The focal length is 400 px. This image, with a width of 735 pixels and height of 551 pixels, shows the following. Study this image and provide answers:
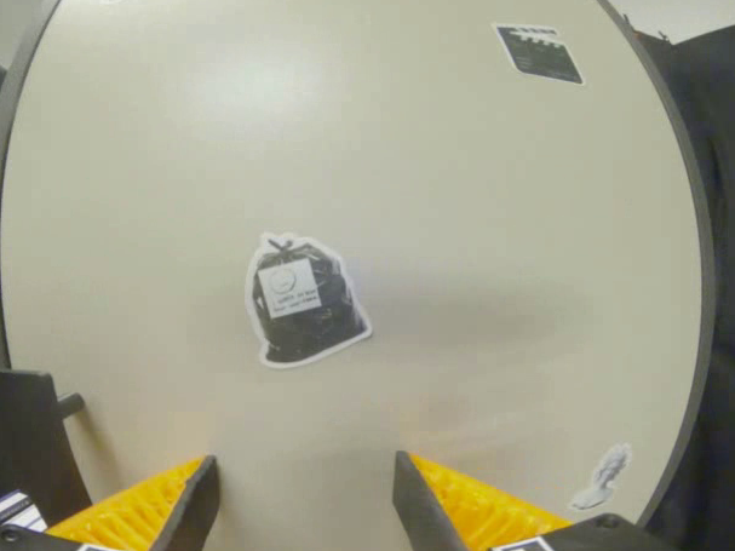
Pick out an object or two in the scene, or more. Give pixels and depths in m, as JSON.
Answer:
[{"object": "pale cabinet door", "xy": [375, 153], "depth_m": 0.149}]

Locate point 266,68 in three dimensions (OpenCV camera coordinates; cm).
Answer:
(-4.0, -10.4, 14.7)

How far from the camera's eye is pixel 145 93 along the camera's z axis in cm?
14.0

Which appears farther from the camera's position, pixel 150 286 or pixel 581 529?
pixel 150 286

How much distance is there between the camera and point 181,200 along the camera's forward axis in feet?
0.451

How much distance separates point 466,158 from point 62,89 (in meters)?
0.200

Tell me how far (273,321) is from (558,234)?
0.407ft

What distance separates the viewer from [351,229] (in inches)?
5.69

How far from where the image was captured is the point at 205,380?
0.133 m

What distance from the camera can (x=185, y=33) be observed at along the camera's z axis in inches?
5.70

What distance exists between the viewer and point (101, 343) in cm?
12.9

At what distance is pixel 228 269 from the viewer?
13.8 centimetres

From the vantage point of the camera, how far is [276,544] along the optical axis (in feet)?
0.425

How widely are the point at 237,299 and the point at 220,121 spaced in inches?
3.29

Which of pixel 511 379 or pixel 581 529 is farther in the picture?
pixel 511 379

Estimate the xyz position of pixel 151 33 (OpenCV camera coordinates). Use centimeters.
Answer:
(-10.1, -14.6, 14.3)

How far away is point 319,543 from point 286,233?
149mm
